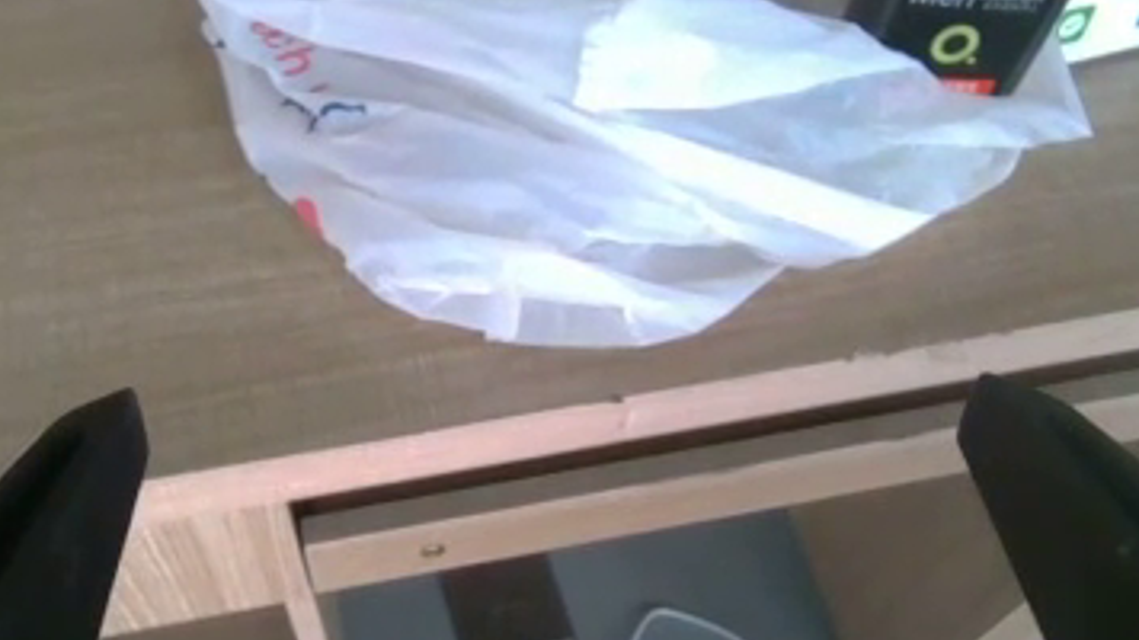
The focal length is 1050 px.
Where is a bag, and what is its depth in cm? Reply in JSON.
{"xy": [516, 129], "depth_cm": 34.4}
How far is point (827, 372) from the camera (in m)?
0.375
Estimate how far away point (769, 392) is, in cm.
37.5
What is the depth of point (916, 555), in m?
0.899
